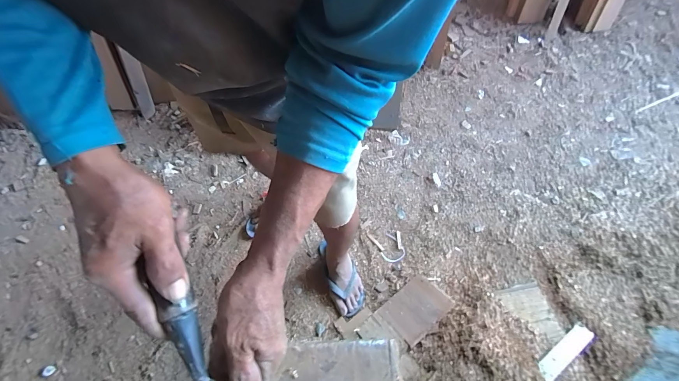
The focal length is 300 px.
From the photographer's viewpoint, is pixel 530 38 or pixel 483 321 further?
pixel 530 38

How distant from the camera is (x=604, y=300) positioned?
3.115 feet

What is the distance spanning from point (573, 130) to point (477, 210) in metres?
0.637

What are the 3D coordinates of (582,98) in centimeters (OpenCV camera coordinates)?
(110.7, -42.2, 137.3)

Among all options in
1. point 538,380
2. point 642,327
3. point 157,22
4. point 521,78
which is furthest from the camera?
point 521,78

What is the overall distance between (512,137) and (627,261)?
0.579 metres

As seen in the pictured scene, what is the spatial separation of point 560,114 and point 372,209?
0.959 meters

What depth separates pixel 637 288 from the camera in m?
0.964

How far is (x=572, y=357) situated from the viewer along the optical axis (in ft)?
2.756

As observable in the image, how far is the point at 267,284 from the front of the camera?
0.291 m

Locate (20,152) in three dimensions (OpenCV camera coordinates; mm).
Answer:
(-1353, -161, 1278)

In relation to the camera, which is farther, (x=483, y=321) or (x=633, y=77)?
(x=633, y=77)

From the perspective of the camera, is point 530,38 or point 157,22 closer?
point 157,22

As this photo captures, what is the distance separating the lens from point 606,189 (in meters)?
1.168

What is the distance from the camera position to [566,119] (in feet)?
4.335

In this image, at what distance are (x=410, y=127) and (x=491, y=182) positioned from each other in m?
0.392

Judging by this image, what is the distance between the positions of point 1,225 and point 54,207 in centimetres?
17.7

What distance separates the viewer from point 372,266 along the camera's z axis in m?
1.026

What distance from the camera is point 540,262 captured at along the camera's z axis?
101.4 centimetres

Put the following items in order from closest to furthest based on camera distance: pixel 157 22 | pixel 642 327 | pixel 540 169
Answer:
pixel 157 22 < pixel 642 327 < pixel 540 169

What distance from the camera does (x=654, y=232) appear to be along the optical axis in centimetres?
108.0

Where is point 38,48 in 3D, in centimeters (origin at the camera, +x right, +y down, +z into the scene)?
(-21.9, -10.4, 21.9)

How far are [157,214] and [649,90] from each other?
6.586 ft
